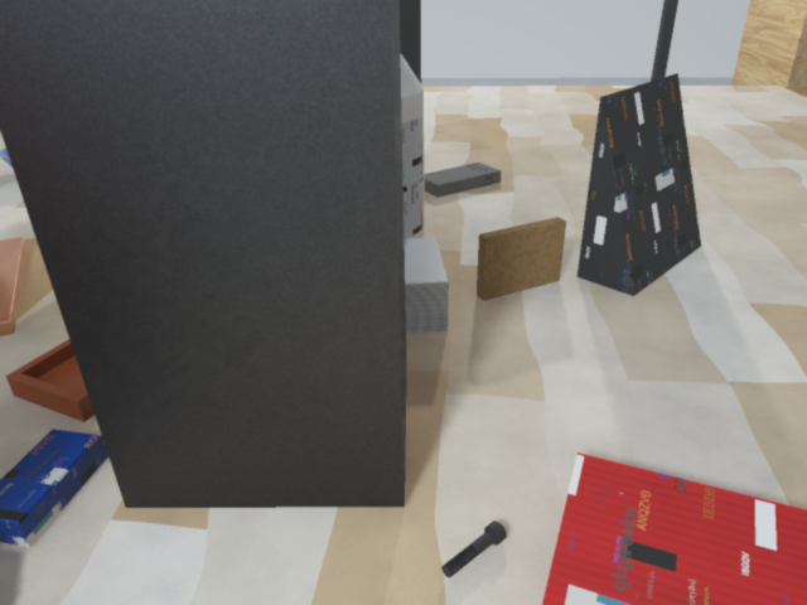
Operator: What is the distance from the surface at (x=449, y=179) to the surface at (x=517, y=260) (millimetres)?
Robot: 202
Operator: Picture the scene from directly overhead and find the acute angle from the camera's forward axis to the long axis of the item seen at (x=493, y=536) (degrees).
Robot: 50
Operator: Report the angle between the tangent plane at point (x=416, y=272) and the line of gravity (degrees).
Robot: 90
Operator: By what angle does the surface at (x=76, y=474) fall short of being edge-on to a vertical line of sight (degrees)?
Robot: 1
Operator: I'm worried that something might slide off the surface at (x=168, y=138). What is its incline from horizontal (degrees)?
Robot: 90
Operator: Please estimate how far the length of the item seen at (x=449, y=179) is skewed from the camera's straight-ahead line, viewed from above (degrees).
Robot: 58
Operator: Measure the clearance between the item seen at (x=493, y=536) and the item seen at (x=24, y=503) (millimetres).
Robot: 156
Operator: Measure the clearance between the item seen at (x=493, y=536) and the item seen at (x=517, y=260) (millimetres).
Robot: 182
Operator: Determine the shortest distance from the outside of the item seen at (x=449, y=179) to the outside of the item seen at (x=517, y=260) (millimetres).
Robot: 176
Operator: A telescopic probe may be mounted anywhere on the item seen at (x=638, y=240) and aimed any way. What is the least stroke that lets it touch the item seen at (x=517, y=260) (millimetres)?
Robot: 15
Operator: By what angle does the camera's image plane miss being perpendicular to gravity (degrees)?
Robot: 61
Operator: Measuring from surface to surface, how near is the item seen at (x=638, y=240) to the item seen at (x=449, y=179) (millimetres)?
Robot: 161
